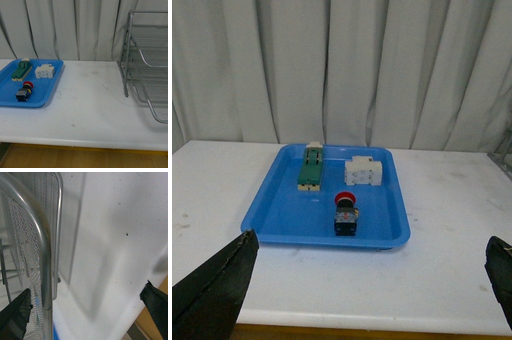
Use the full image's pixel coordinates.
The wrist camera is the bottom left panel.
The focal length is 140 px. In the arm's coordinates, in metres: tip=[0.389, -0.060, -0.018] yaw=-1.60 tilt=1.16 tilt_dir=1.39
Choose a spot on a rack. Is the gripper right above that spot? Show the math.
Rack: pixel (41, 252)
Going straight down, the gripper lands at: (80, 288)
Gap right in the picture ≈ 0.003 m
Gap up in the picture ≈ 0.033 m
Picture right, in the arm's axes = (cos(yaw), sin(yaw)) = (cos(-1.60), sin(-1.60)) = (-0.029, -1.000)
Picture up, in the arm's axes = (-sin(yaw), cos(yaw)) = (1.000, -0.029)
Move = gap right · picture right + gap up · picture up = 0.003 · (-0.029, -1.000) + 0.033 · (1.000, -0.029) = (0.033, -0.004) m
New position = tip + move = (0.389, -0.060) + (0.033, -0.004) = (0.422, -0.064) m
Distance to move = √(0.033² + (-0.004)²) = 0.033 m
Lined up (within 0.02 m)? 0.033 ≥ 0.02, so no
